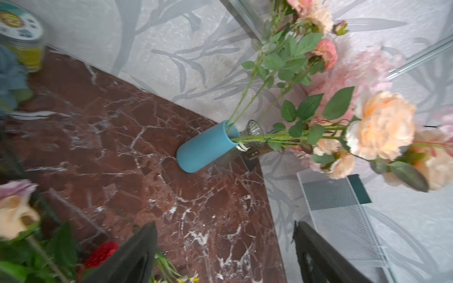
<question>Going by the image alone, is the blue vase on the right or the left of the pink flower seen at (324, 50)?</question>
<answer>Left</answer>
<question>Is the blue vase less wide than 4 cm? True or false?</question>
<answer>False</answer>
<question>Does the blue vase need to move down or up in the image so that it reaches the pink flower?</question>
<answer>Up</answer>
